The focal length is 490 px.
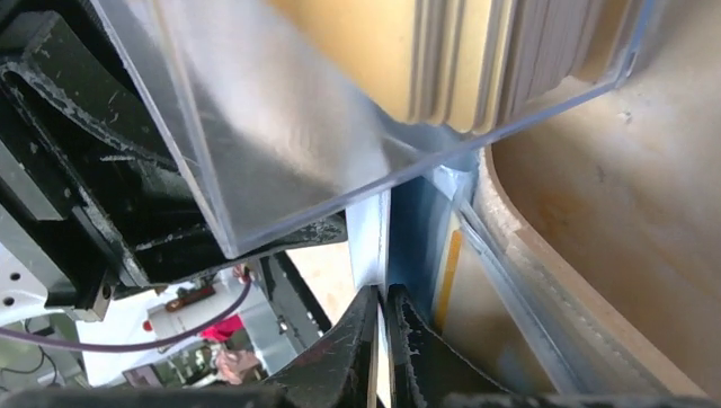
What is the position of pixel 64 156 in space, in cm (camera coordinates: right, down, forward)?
(-8.4, -1.3, 14.5)

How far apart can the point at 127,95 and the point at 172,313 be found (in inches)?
35.87

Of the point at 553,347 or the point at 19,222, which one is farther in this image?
the point at 19,222

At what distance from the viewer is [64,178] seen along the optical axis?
0.150 meters

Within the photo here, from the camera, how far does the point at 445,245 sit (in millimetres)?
126

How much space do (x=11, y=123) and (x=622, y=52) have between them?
14.1cm

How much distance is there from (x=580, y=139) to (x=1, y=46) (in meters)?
0.134

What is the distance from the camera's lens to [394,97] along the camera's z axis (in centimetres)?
6.5

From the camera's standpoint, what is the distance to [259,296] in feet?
1.927

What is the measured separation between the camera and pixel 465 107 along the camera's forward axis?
0.060 meters

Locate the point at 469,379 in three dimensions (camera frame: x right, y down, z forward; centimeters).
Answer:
(1.8, 2.9, 7.9)

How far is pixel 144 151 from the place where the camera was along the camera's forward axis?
0.150 meters

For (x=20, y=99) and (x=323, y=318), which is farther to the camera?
(x=323, y=318)

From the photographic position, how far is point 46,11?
134 millimetres

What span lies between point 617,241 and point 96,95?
0.137 m

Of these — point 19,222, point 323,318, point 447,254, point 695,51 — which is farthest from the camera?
point 323,318

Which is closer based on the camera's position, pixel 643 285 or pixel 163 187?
pixel 643 285

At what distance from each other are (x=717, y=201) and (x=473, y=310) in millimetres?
71

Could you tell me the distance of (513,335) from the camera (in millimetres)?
117

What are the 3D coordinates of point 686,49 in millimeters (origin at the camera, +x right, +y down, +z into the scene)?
(44, -21, 63)

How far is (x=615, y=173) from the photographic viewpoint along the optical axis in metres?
0.080

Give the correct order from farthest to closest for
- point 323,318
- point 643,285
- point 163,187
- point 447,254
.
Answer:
point 323,318, point 163,187, point 447,254, point 643,285

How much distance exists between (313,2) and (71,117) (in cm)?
9.2
